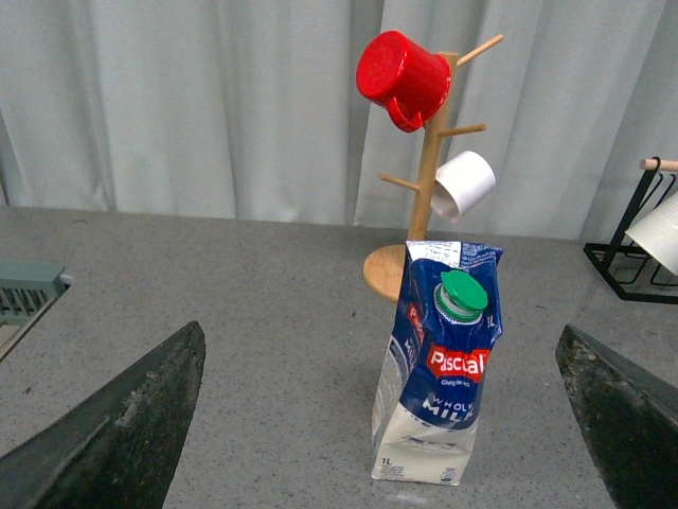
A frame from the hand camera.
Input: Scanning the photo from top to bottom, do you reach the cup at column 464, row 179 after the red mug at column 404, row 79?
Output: Yes
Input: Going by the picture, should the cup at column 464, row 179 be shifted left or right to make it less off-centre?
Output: Left
